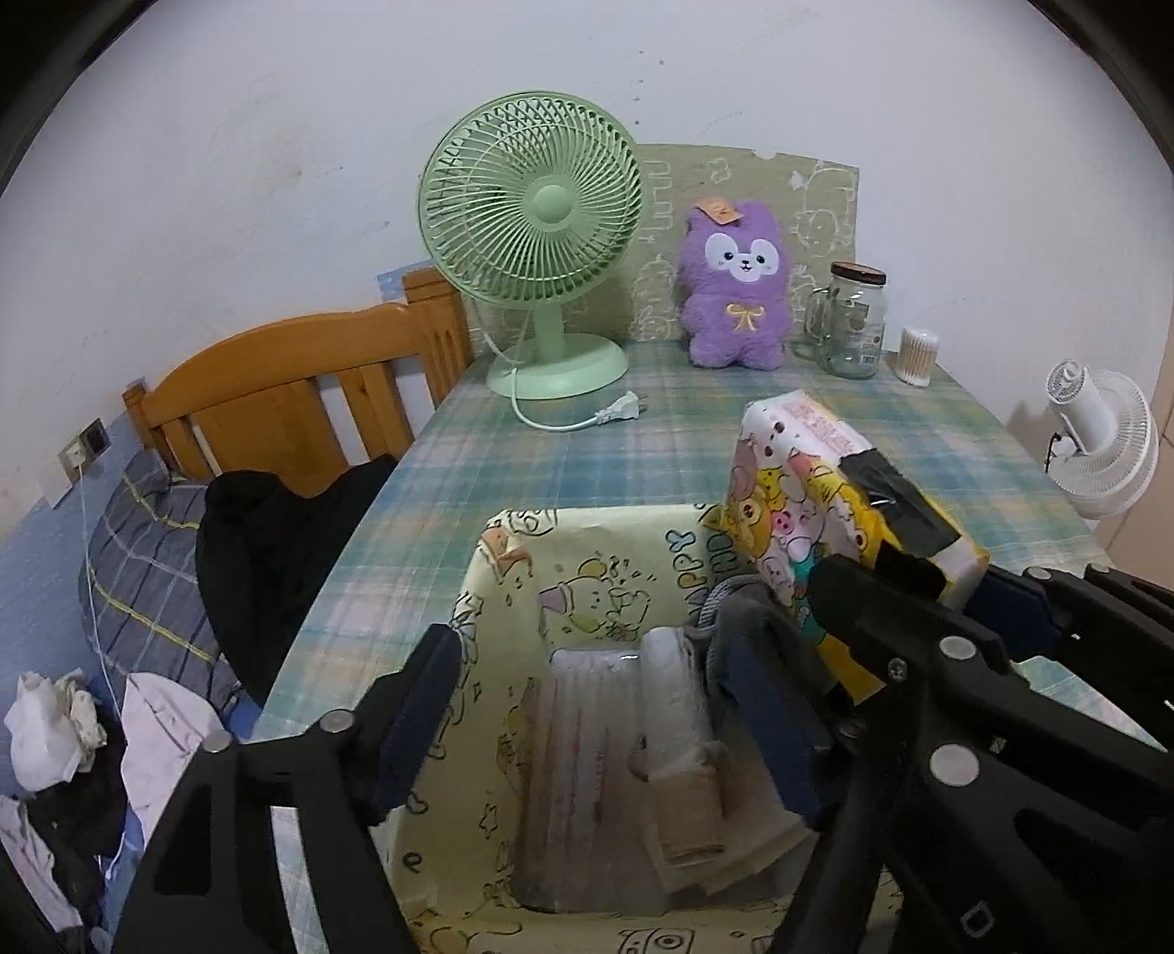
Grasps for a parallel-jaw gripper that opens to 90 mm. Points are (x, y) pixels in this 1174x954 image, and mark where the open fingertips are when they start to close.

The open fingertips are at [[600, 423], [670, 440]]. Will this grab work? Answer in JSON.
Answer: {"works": false, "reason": "misses"}

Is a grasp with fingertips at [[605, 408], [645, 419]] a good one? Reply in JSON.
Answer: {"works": true}

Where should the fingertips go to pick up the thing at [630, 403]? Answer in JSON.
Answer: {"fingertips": [[586, 410], [652, 422]]}

